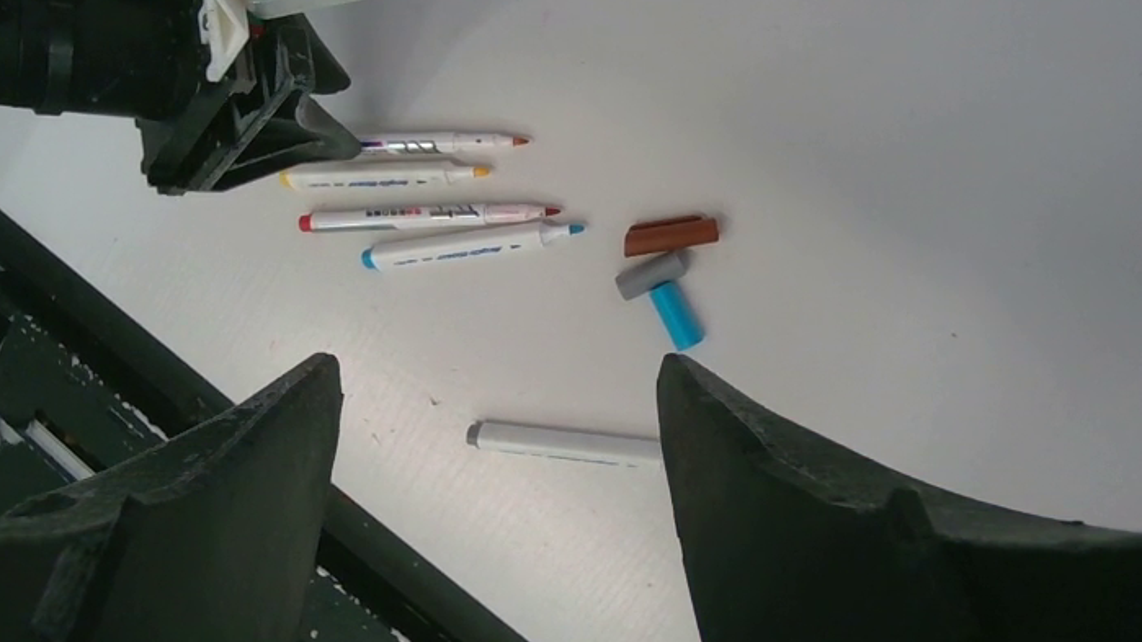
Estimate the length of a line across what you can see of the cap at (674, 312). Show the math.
Physical span ≈ 3.0 cm
Edges: (661, 285), (692, 346)
Span in the image = sqrt((692 - 661)^2 + (346 - 285)^2) = 68 px
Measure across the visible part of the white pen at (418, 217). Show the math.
Physical span ≈ 13.5 cm
Edges: (299, 223), (559, 211)
Span in the image = sqrt((559 - 299)^2 + (223 - 211)^2) = 260 px
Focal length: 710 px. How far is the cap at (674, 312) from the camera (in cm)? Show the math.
Distance = focal length * physical span / span in the image = 710 * 3.0 / 68 = 31.3 cm
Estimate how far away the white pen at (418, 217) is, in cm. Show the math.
Distance = focal length * physical span / span in the image = 710 * 13.5 / 260 = 36.9 cm
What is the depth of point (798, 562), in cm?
8.0
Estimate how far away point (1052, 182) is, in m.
0.281
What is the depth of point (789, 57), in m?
0.308
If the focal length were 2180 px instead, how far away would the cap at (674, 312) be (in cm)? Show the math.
Distance = focal length * physical span / span in the image = 2180 * 3.0 / 68 = 96.2 cm
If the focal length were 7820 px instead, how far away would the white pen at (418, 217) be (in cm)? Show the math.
Distance = focal length * physical span / span in the image = 7820 * 13.5 / 260 = 406.0 cm
